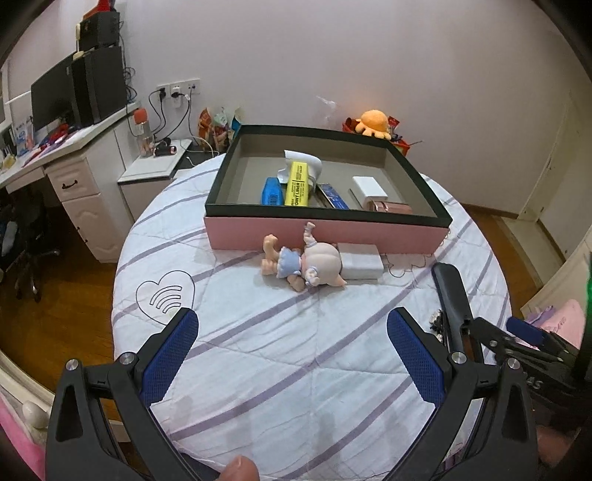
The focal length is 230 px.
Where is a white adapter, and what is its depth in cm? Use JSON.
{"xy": [361, 261], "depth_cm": 22.6}
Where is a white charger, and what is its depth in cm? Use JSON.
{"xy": [368, 186], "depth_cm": 30.8}
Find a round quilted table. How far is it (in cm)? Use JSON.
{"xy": [281, 333], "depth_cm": 18.4}
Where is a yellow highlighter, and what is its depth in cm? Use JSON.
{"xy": [298, 184], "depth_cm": 26.6}
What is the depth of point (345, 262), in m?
0.221
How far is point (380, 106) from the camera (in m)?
1.046
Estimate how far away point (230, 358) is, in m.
0.164
